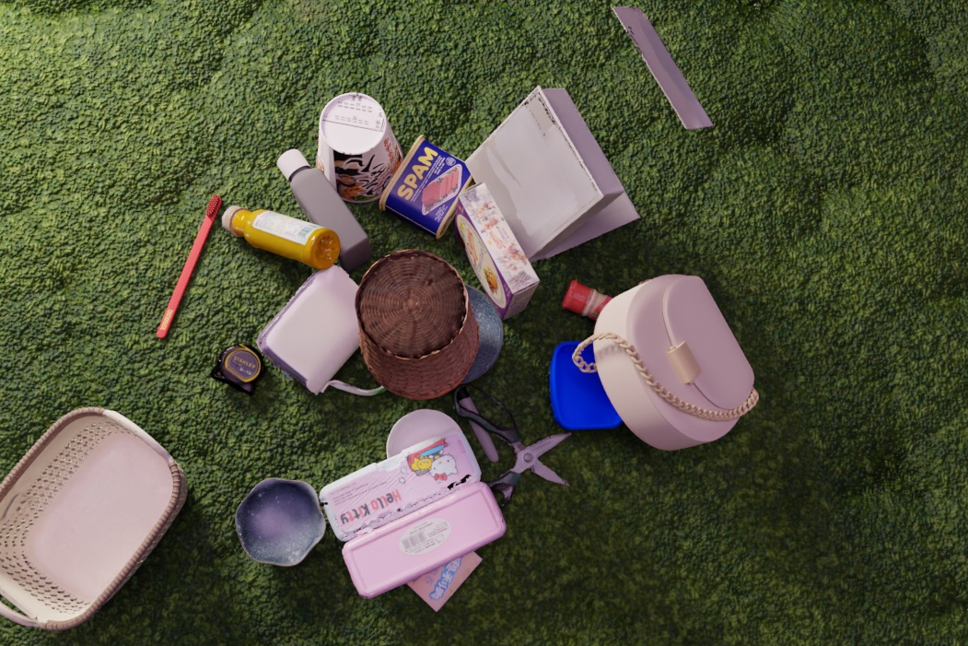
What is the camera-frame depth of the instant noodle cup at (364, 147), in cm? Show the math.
Edge pixels: (357, 92), (357, 203)
Actual span across the view ≈ 14.9 cm
Span in the image = 203 - 92 = 111 px
Focal length ≈ 850 px
Depth = focal length · actual span / span in the image = 850 · 14.9 / 111 = 114.1 cm
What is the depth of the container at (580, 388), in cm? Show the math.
Edge pixels: (563, 341), (609, 429)
Actual span across the view ≈ 13.0 cm
Span in the image = √((609 - 563)² + (429 - 341)²) = 99 px
Depth = focal length · actual span / span in the image = 850 · 13.0 / 99 = 111.6 cm
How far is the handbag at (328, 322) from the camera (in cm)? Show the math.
Edge pixels: (320, 270), (319, 393)
Actual span across the view ≈ 16.3 cm
Span in the image = √((320 - 319)² + (393 - 270)²) = 123 px
Depth = focal length · actual span / span in the image = 850 · 16.3 / 123 = 112.6 cm
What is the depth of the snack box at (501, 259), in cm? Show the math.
Edge pixels: (460, 194), (524, 309)
Actual span across the view ≈ 17.2 cm
Span in the image = √((524 - 460)² + (309 - 194)²) = 132 px
Depth = focal length · actual span / span in the image = 850 · 17.2 / 132 = 110.8 cm
